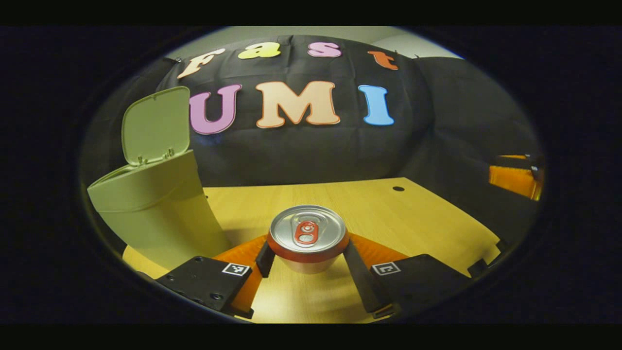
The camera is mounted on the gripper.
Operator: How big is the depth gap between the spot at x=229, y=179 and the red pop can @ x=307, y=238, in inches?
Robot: 23.9
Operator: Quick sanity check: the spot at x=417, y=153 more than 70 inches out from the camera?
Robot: no
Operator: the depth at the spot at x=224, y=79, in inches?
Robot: 19.4
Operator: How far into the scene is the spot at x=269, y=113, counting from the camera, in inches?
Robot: 22.9
